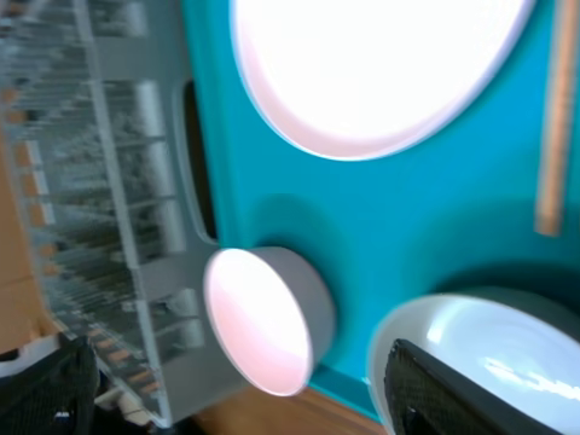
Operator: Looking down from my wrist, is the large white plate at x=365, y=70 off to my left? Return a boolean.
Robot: False
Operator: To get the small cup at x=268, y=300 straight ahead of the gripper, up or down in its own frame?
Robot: Down.
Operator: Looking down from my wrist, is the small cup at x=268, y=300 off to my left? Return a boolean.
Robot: False
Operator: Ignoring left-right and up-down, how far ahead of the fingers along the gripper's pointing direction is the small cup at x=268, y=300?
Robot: Roughly 22.4 centimeters.
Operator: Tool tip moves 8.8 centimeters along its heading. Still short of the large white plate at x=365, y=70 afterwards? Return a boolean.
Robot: True
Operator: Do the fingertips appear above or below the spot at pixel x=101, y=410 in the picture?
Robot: Above.
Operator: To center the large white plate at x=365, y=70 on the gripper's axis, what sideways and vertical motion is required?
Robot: Right by 7.5 centimeters; up by 5.3 centimeters.
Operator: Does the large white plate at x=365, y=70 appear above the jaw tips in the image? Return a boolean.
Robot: True.
